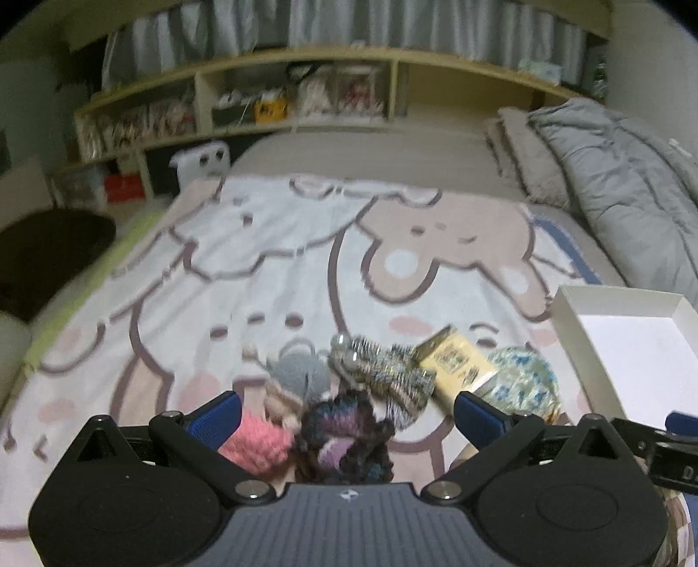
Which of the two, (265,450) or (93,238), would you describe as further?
(93,238)

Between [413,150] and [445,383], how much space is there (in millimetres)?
803

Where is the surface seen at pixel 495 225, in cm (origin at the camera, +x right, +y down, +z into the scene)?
(25.8, -16.5, 51.5)

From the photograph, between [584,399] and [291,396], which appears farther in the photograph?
[584,399]

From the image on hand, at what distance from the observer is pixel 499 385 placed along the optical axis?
27.1 cm

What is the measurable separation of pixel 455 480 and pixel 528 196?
84.5cm

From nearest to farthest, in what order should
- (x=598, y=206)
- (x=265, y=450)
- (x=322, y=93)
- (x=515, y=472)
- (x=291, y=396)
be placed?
(x=515, y=472) → (x=265, y=450) → (x=291, y=396) → (x=598, y=206) → (x=322, y=93)

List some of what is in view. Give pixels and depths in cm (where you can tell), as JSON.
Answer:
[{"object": "cartoon blanket", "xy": [262, 271], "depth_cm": 40.3}, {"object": "yellow box", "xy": [454, 367], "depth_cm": 27.3}, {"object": "dark chair", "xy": [48, 253]}, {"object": "tweed bow", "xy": [384, 371], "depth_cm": 26.8}, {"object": "pillow", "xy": [528, 157], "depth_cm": 69.4}, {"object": "grey knitted doll", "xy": [299, 371], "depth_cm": 24.4}]

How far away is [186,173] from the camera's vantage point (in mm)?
896

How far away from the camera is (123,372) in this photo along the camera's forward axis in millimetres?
261

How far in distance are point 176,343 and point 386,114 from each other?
1053 mm

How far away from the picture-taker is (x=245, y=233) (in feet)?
1.532

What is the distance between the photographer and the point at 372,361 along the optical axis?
0.274 m

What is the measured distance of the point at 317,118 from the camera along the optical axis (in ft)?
3.289

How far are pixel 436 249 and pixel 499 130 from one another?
0.756 m

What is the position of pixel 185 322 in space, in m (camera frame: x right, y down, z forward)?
(-0.179, 0.004, 0.326)

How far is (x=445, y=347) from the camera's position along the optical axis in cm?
28.9

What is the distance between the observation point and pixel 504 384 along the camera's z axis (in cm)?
26.9
